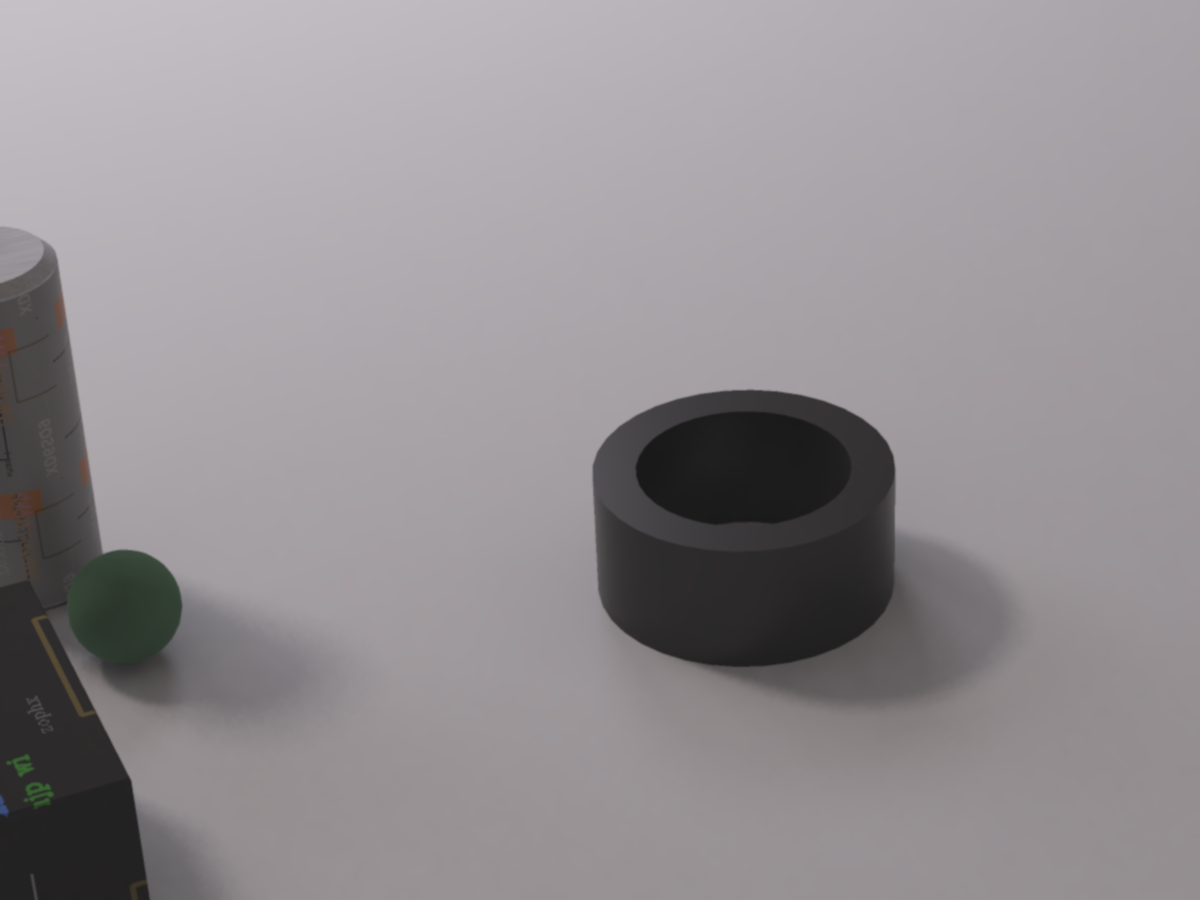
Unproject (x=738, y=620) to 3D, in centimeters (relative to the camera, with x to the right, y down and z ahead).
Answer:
(4.7, 5.8, 105.5)

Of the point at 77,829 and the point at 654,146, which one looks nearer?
the point at 77,829

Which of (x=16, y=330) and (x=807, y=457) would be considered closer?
(x=16, y=330)

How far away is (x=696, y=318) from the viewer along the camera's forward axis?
50.16 inches

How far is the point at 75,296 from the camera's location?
1.313 metres

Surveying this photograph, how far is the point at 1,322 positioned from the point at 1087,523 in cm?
39.8

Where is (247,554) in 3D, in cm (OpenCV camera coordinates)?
(-13.0, 3.9, 113.8)

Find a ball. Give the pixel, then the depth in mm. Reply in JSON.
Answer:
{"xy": [124, 606], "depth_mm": 1058}

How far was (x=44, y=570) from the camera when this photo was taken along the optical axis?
1099 mm

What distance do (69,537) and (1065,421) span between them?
0.383 metres

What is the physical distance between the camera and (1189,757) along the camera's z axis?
39.83 inches

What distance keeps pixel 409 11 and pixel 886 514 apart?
22.66 inches

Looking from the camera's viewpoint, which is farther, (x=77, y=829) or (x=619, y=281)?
(x=619, y=281)

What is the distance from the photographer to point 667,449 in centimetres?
111.3

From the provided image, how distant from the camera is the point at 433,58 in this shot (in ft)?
4.934

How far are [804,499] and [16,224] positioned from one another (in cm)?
43.1

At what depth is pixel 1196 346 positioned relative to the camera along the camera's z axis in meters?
1.237

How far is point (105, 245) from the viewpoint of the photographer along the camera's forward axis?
1.352 meters
